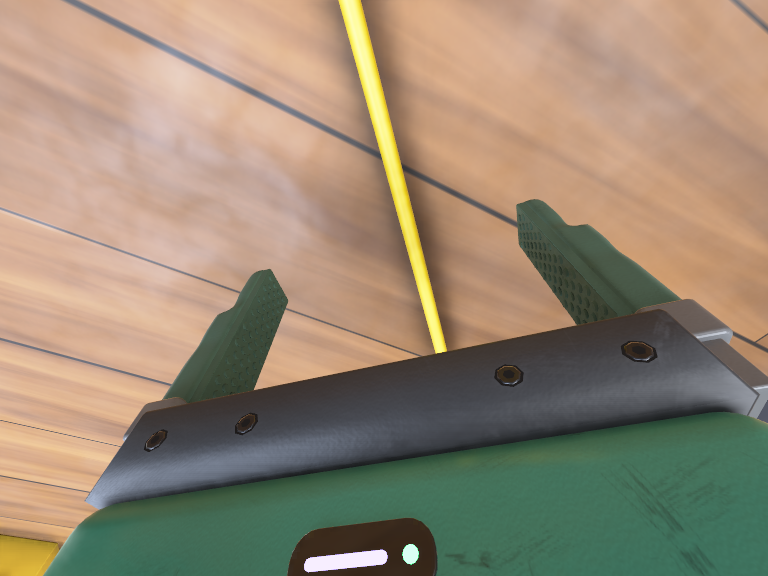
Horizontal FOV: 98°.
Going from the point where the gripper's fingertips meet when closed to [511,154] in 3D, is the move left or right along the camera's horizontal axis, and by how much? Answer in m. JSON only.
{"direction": "right", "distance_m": 0.063}

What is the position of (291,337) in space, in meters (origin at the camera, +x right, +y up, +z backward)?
(-0.069, -0.037, -0.247)

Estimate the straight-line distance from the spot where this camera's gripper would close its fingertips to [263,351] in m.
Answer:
0.07

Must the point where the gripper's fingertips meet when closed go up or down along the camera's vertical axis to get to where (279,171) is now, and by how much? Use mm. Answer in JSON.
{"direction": "up", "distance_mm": 48}

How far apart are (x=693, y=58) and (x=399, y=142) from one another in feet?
0.45

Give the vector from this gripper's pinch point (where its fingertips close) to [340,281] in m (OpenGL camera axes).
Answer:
(-0.032, -0.010, -0.067)

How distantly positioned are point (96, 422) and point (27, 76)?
0.944 feet

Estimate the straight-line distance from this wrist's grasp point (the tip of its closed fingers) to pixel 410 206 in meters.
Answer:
0.04

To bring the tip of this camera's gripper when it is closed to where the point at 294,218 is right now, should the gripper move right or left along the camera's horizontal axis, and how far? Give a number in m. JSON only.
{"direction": "left", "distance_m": 0.056}

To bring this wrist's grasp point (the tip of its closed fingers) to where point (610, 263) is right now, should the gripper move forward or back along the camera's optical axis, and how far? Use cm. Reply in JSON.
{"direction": "back", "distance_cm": 6.1}

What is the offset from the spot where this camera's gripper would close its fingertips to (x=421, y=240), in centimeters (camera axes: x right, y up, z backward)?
(1.9, 1.4, -5.0)

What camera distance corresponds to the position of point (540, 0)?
13.9cm

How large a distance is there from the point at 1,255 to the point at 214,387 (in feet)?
0.72

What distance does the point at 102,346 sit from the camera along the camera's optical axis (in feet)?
0.83

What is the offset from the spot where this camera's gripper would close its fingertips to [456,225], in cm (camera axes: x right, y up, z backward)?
(3.9, 2.2, -4.5)

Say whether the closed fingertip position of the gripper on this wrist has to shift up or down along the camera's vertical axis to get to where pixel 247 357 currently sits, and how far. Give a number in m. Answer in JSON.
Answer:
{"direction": "down", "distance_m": 0.040}

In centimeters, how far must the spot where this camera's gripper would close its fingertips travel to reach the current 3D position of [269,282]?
5.7

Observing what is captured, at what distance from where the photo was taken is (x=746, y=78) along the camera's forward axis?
15.5 cm

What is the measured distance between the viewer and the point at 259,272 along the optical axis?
6.01 inches

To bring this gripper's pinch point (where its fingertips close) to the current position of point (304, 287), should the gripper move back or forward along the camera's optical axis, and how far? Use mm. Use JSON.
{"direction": "forward", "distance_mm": 70}
